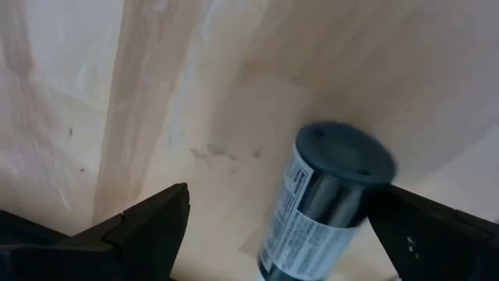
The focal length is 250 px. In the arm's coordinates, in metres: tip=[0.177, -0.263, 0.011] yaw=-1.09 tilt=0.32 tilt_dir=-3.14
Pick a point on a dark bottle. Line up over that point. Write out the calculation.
Dark bottle: pixel (323, 198)
Going straight down, the gripper lands at: (279, 149)
Offset right in the picture: about 0.018 m
Offset up in the picture: about 0.011 m (measured in the arm's xy plane; from this camera angle, the point appears below the landing spot)
Picture right, in the arm's axes = (cos(yaw), sin(yaw)) = (cos(-1.09), sin(-1.09)) = (0.462, -0.887)
Picture up, in the arm's axes = (-sin(yaw), cos(yaw)) = (0.887, 0.462)
Move = offset right * picture right + offset up * picture up = 0.018 * (0.462, -0.887) + 0.011 * (0.887, 0.462) = (0.018, -0.011) m
Target = tip + move = (0.177, -0.263) + (0.018, -0.011) = (0.195, -0.274) m
Distance to move = sqrt(0.018^2 + (-0.011)^2) = 0.021 m
Lined up to begin with (within 0.02 m)? 0.021 >= 0.02, so no
